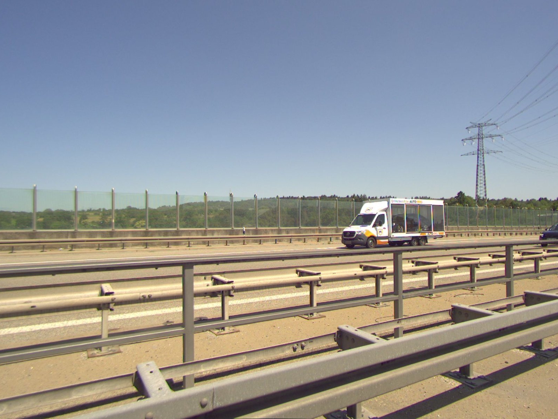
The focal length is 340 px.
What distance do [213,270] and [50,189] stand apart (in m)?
14.5

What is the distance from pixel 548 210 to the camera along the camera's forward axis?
52.6 meters

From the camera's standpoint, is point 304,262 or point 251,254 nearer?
point 304,262

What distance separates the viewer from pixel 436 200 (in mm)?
24191

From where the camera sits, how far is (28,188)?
18785mm

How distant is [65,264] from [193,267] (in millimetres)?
4869

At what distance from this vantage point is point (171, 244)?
70.8ft

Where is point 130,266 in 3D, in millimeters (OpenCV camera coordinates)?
(-5037, 1856, 11539)

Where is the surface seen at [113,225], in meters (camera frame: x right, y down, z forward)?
(-10.27, 0.97, 21.08)

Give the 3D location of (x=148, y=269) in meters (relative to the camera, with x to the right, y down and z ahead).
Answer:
(-4.09, 1.82, 10.66)

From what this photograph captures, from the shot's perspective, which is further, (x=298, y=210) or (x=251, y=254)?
(x=298, y=210)

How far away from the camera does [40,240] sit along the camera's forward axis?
58.8 feet

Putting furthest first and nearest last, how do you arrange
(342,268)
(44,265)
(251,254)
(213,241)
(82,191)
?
(213,241) > (82,191) > (251,254) > (44,265) > (342,268)

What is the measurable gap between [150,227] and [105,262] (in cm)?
957

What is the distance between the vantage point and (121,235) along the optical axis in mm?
20319

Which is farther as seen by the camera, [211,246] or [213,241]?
[213,241]

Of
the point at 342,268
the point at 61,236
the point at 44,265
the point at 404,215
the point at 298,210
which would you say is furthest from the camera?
the point at 298,210

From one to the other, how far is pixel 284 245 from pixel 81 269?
1309 cm

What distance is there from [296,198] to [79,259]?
58.0 ft

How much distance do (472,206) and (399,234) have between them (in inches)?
1005

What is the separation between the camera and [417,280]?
819cm

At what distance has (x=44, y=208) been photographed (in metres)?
19.2

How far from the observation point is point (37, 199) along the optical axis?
19025 mm
